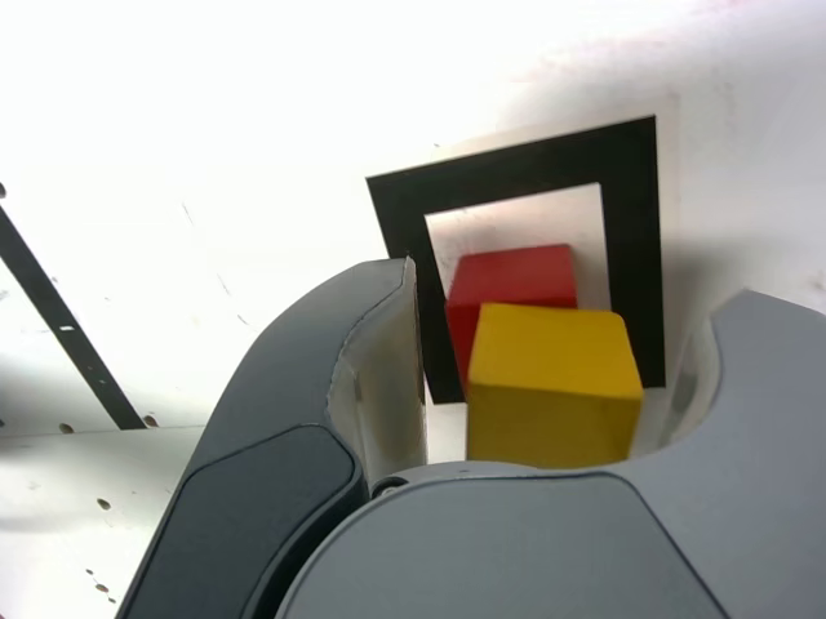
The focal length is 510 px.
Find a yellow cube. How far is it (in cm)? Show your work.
Location: (555, 390)
Edges: (469, 381), (642, 394)
Span in the image = √((642 − 469)² + (394 − 381)²) = 173 px
Real span ≈ 3.9 cm
Depth = focal length × real span / span in the image = 510 × 3.9 / 173 = 11.5 cm
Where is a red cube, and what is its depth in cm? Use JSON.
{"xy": [532, 276], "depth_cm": 16.4}
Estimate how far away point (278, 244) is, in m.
0.20
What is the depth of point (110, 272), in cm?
23.1
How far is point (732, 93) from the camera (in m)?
0.15
